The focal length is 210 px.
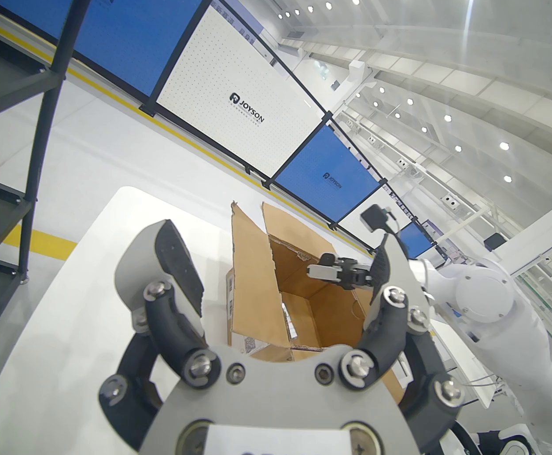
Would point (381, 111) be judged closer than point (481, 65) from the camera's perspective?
No

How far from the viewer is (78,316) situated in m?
0.28

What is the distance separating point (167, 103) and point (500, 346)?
8.530ft

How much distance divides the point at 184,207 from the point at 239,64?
1.44 m

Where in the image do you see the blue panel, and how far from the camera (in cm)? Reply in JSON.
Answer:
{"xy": [346, 196], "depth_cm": 312.5}

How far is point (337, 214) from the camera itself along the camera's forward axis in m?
3.35

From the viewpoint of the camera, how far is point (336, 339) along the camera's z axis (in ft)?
1.83

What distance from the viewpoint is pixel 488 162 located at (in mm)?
5292

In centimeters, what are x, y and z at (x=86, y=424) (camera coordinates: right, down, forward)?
(-22.3, 23.0, 22.2)

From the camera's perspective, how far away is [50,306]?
0.27m

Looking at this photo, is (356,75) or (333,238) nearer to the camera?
(333,238)

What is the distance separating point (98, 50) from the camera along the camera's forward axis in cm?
161.3

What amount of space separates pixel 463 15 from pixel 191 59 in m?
5.75

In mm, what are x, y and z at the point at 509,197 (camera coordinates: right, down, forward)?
(6492, -836, 5254)

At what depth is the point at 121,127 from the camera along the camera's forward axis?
1559 mm

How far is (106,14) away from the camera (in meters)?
1.46

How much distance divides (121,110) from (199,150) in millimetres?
709

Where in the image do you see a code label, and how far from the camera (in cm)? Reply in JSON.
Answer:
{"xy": [248, 345], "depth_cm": 37.8}

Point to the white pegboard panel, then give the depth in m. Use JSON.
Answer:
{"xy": [204, 67], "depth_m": 1.850}
